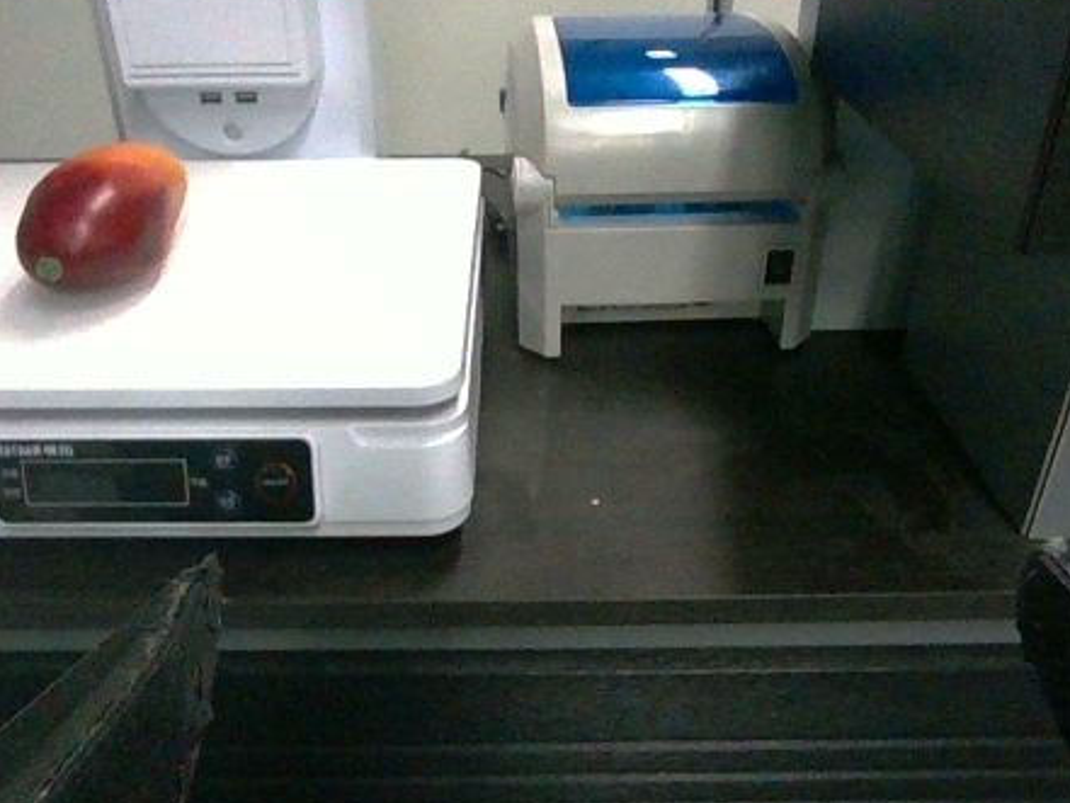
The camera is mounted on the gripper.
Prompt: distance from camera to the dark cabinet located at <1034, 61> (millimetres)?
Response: 293

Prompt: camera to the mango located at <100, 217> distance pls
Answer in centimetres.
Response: 41.9

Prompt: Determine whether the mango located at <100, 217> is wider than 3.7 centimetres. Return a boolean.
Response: true

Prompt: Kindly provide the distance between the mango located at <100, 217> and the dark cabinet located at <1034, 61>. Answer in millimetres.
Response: 358

